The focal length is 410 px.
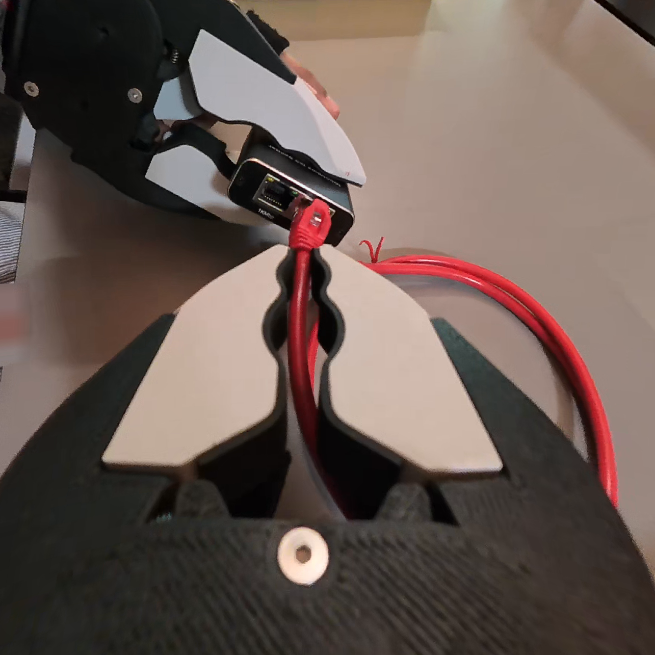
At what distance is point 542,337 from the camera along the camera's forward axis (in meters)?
0.23

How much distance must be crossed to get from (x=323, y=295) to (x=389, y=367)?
2.8cm

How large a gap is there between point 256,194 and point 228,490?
12.3 cm

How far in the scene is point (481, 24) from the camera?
389 millimetres

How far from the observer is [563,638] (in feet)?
0.17

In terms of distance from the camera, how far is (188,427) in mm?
71

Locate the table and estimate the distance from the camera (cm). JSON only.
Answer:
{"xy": [504, 153], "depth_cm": 29.6}

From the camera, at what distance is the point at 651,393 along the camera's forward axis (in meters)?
0.22

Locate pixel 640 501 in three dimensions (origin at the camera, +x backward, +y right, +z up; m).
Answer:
(-0.197, 0.134, -0.072)

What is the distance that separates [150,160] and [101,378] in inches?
5.27

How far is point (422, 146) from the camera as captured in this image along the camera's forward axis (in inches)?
11.26

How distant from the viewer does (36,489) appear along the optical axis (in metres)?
0.06

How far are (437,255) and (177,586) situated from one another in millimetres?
221

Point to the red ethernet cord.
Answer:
[299, 339]

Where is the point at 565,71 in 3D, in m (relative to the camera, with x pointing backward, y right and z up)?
(-0.366, 0.221, 0.240)

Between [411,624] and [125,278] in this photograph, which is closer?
[411,624]

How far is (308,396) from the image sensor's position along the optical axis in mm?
128
